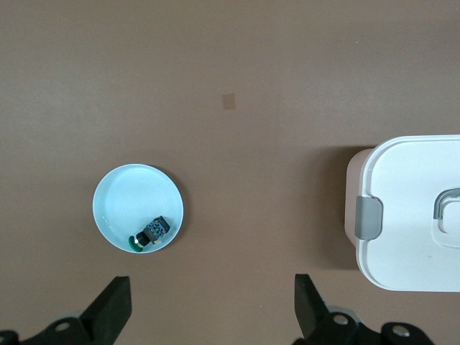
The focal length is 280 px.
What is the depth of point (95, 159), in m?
0.563
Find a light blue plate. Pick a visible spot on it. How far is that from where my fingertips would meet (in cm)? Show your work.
Where the fingertips would meet: at (214, 280), depth ≈ 16.4 cm
Light blue plate: at (134, 194), depth ≈ 56.8 cm
Forward = object depth - fingertip depth = 56.8 - 16.4 = 40.4 cm
Right of the fingertips ≈ -18.9 cm
Down from the fingertips ≈ -2.4 cm
Distance = sqrt(forward^2 + right^2 + down^2) = sqrt(40.4^2 + (-18.9)^2 + (-2.4)^2) = 44.7 cm
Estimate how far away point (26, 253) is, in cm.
59.6
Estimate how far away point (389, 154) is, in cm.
39.3
